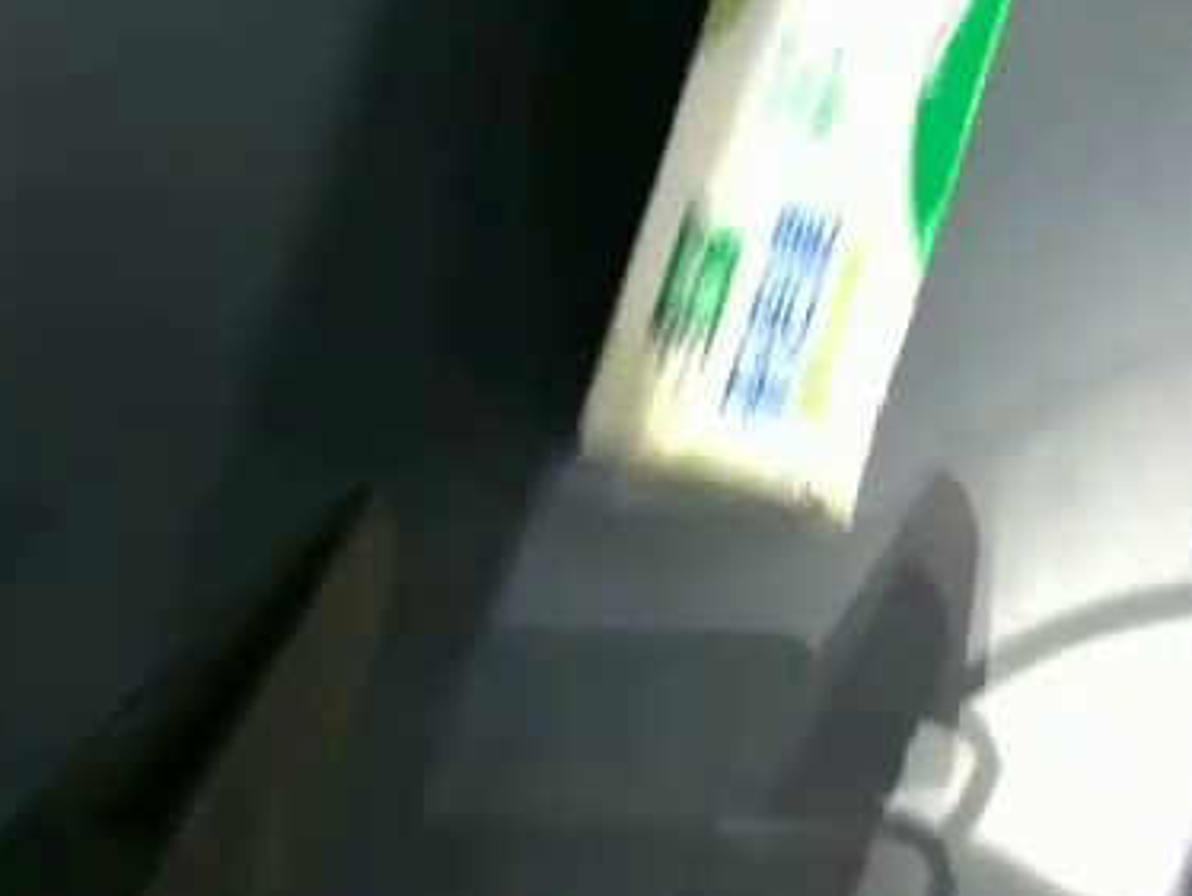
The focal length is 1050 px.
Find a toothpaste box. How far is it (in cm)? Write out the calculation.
Pixel: (833, 94)
Edges: (661, 169), (929, 253)
Size in the image = sqrt((929 - 661)**2 + (253 - 169)**2) = 281 px
Actual size ~ 4.0 cm
Depth = focal length * actual size / size in the image = 1050 * 4.0 / 281 = 14.9 cm
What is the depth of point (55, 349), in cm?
20.0
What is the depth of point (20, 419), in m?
0.199
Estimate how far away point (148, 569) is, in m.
0.197
